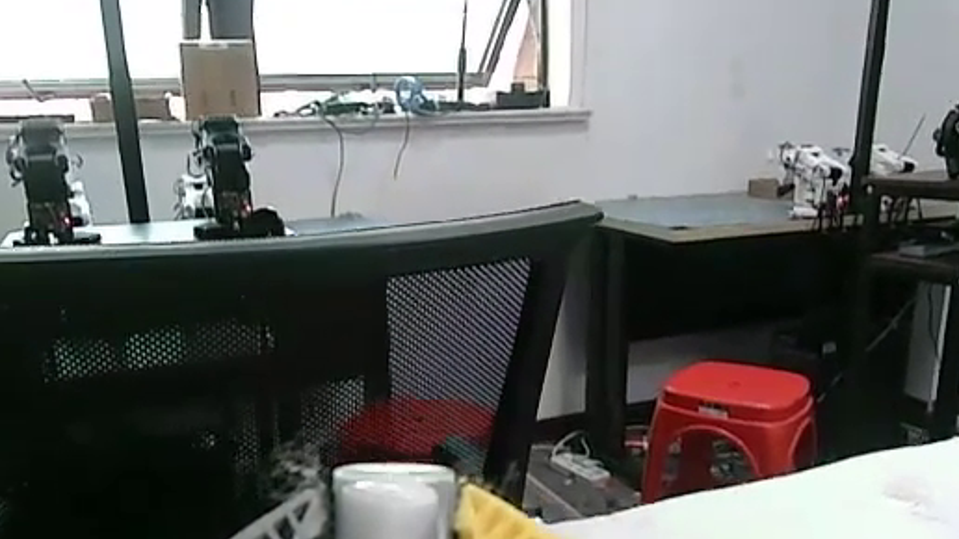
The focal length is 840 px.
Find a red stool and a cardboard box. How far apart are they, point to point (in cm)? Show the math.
Red stool: pixel (748, 406), depth ≈ 157.3 cm
Cardboard box: pixel (220, 75), depth ≈ 176.1 cm
Offset in the image plane ≈ 122.0 cm
Depth offset = 176.1 − 157.3 = 18.8 cm
Total distance = √(offset in the image plane² + depth offset²) = √(122.0² + 18.8²) = 123.4 cm
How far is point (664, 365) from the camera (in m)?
2.16
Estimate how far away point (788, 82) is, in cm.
227.1
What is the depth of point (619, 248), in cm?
200.6
